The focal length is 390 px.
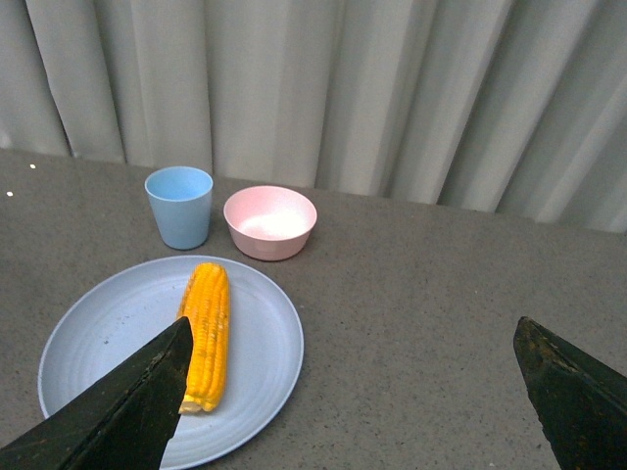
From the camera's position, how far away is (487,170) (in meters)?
0.642

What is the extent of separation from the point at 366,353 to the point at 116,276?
10.73 inches

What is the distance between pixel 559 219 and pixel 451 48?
35.9 centimetres

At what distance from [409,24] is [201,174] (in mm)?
335

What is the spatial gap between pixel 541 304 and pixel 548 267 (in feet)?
0.292

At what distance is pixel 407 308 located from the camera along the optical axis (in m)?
0.461

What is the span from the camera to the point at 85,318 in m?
0.374

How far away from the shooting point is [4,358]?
35.1 centimetres

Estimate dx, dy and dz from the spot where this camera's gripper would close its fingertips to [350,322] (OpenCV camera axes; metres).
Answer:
(0.033, 0.070, 0.333)

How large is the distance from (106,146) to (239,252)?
0.309 metres

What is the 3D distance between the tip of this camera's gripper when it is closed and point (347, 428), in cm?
27.9

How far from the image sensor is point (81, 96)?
555 mm

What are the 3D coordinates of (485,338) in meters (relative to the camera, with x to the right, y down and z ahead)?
(0.195, 0.112, 0.442)

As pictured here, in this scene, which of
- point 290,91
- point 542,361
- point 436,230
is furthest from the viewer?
point 436,230

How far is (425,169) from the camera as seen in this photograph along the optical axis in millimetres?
649

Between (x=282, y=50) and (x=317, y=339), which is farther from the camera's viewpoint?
(x=282, y=50)

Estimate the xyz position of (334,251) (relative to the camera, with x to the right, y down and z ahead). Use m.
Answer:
(0.028, 0.015, 0.529)

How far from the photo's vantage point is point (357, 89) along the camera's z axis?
57.0 centimetres

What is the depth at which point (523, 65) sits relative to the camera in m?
0.548

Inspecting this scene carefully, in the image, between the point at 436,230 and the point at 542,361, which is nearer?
the point at 542,361

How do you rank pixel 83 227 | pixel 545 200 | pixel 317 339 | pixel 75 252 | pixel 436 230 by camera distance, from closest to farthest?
pixel 317 339
pixel 75 252
pixel 83 227
pixel 436 230
pixel 545 200

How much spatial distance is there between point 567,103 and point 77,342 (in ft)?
2.323

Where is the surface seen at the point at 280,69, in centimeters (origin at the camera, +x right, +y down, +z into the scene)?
(-4.6, -23.6, 53.6)

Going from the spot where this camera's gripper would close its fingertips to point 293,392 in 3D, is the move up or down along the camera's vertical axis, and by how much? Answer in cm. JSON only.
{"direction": "down", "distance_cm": 11.8}

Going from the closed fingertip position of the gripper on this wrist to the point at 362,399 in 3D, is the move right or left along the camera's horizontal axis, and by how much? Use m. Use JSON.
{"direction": "right", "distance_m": 0.038}

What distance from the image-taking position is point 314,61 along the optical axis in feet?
1.767

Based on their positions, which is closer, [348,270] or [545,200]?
[348,270]
